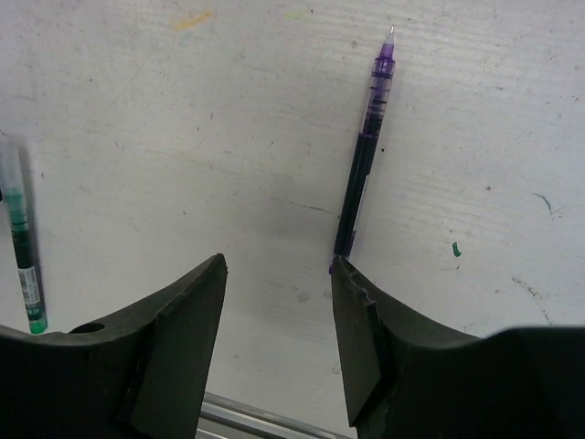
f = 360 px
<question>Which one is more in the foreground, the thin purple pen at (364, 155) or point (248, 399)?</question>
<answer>The thin purple pen at (364, 155)</answer>
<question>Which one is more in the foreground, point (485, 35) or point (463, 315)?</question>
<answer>Point (485, 35)</answer>
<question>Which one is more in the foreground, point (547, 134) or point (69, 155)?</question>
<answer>Point (547, 134)</answer>
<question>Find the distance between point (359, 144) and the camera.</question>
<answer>169 mm</answer>
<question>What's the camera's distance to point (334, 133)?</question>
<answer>177 mm</answer>
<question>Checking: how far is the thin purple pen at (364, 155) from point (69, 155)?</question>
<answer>173 mm</answer>
